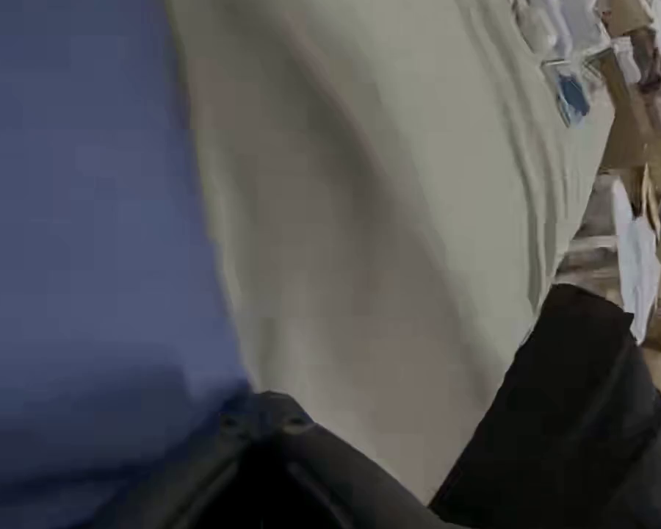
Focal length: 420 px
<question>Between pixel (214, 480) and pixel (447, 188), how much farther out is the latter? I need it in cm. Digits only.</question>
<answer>11.1</answer>
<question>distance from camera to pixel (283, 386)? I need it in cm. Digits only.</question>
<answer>11.7</answer>
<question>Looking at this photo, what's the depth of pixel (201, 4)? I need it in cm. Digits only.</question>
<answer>10.2</answer>
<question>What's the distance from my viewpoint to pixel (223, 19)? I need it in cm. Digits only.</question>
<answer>10.7</answer>
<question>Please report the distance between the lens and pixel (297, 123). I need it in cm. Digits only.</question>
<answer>12.4</answer>
